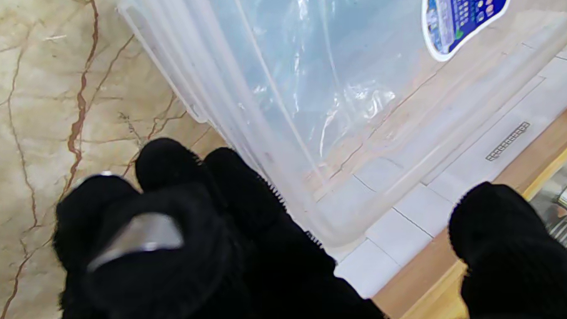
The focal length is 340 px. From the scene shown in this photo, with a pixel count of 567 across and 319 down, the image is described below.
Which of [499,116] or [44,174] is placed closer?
[44,174]

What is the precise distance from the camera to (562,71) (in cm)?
49.0

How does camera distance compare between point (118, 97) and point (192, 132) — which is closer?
point (118, 97)

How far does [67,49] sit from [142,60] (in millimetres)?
39

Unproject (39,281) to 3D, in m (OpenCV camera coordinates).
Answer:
(-0.177, 0.089, 0.241)

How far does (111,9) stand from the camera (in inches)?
7.12

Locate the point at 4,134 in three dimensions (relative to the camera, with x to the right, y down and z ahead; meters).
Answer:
(-0.149, -0.013, 0.180)

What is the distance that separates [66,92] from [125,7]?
56 millimetres

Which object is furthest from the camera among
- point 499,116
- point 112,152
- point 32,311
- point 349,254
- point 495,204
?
point 499,116

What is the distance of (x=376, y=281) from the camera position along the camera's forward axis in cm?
35.5

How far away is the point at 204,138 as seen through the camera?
26.2 centimetres

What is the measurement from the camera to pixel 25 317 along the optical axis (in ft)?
0.82

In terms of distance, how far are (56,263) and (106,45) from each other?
161 mm

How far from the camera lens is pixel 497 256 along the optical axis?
7.2 centimetres

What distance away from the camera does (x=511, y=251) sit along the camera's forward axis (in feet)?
0.23

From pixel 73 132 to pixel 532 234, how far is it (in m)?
0.22

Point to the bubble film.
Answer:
(313, 59)

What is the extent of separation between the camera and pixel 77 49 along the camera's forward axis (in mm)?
181
